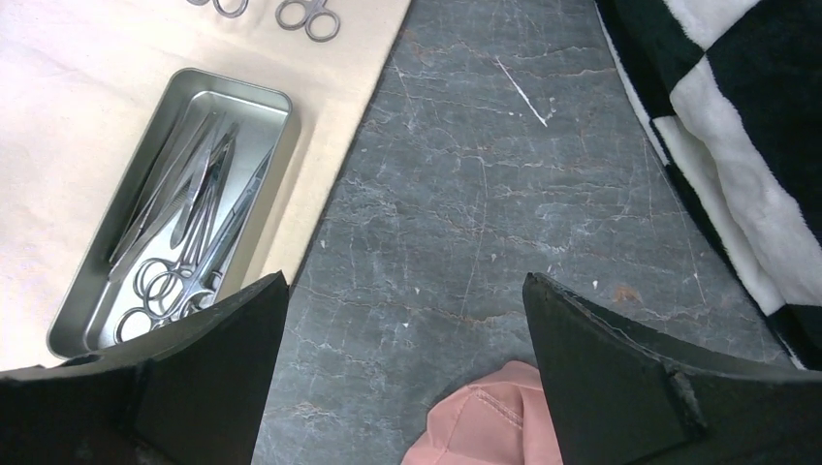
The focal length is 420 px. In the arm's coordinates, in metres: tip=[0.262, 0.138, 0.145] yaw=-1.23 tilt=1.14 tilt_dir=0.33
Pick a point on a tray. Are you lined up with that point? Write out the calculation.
Tray: pixel (281, 102)
Where the gripper would land if it went straight down: (402, 310)
Offset right in the image: about -0.087 m
Offset up in the image: about 0.143 m
Image right, in the arm's axes = (cos(yaw), sin(yaw)) = (cos(-1.23), sin(-1.23)) = (0.334, -0.942)
Image up, in the arm's axes = (-sin(yaw), cos(yaw)) = (0.942, 0.334)
Move = offset right * image right + offset up * image up = -0.087 * (0.334, -0.942) + 0.143 * (0.942, 0.334) = (0.106, 0.130) m
New position = tip + move = (0.262, 0.138) + (0.106, 0.130) = (0.368, 0.268) m
Distance to move = sqrt(0.106^2 + 0.130^2) = 0.168 m
Lined up (within 0.02 m)? 0.168 >= 0.02, so no
